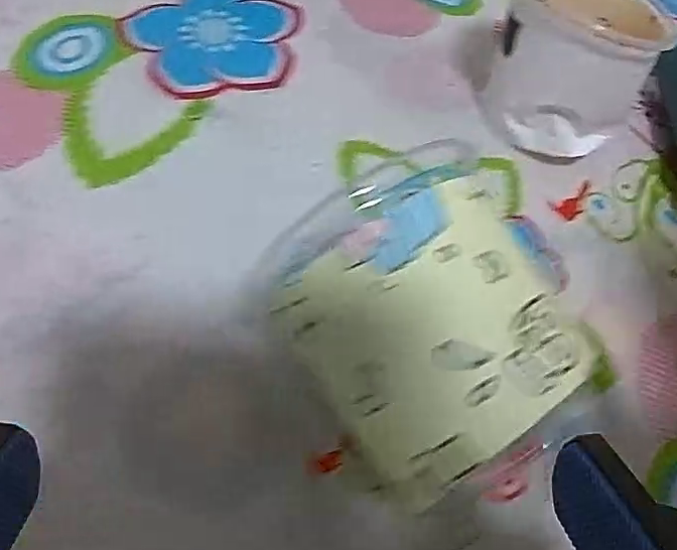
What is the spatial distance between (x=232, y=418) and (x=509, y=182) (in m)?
0.147

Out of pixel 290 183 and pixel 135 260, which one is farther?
pixel 290 183

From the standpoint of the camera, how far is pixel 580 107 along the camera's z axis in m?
0.231

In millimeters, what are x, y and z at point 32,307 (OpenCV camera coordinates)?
(-96, 11, 179)

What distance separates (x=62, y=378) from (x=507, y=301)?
0.414 feet

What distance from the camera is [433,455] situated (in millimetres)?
130

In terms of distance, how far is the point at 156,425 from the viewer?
0.168 m

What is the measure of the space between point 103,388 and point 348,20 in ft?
0.701

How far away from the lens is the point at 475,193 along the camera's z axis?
147 mm

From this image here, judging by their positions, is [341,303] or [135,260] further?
[135,260]

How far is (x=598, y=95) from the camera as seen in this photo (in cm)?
22.5

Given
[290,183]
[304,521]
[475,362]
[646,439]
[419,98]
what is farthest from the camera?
[419,98]

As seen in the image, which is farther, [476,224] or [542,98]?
[542,98]

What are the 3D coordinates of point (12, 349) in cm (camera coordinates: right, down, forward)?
(-9.9, 2.4, 17.0)

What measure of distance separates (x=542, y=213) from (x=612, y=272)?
37 mm

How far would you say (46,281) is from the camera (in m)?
0.185

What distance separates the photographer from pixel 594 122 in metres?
0.238

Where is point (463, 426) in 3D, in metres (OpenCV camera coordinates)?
(0.027, 0.032, 0.127)

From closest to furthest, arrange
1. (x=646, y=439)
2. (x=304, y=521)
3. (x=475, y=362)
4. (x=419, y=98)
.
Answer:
(x=475, y=362) < (x=304, y=521) < (x=646, y=439) < (x=419, y=98)

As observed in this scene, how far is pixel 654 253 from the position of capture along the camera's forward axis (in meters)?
0.242

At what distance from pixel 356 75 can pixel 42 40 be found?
0.146m

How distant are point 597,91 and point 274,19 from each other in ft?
0.507

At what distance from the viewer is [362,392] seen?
0.138m
